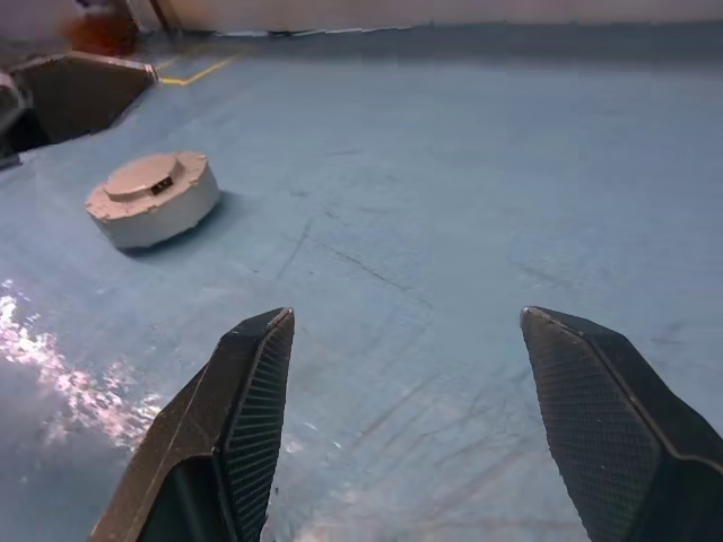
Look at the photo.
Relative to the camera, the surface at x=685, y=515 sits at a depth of 2.3 inches.
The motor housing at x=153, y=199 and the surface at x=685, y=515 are 12.7 inches apart.
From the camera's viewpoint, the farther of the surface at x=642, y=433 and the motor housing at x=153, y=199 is the motor housing at x=153, y=199.
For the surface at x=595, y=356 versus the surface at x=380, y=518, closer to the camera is the surface at x=595, y=356.
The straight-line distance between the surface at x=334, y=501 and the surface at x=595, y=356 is 5.4 inches.
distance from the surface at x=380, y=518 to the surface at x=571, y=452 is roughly 4.4 inches
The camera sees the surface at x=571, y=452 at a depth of 3.2 inches.
